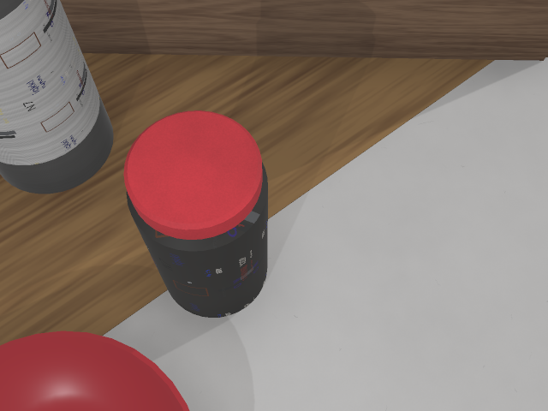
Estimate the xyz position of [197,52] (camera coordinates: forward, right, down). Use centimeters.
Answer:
(46.1, -6.2, -12.4)

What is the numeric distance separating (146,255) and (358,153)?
170 mm

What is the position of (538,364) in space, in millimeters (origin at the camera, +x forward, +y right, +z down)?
(356, 166, 100)

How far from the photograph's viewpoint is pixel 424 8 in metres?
0.42

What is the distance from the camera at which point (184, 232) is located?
0.25 m

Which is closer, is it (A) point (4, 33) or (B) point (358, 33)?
(A) point (4, 33)

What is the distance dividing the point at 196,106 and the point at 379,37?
0.15m

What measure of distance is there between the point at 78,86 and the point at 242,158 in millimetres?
149

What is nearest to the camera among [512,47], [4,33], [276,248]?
[4,33]

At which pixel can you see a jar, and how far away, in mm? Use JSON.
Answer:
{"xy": [201, 209], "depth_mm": 247}

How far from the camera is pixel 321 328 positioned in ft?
1.20

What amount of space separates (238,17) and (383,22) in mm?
109

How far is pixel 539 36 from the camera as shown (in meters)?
0.44

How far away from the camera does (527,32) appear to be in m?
0.44

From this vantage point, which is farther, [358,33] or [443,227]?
[358,33]

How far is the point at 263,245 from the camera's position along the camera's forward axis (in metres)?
0.31

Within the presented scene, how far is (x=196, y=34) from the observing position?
443 millimetres

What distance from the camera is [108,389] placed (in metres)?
0.33
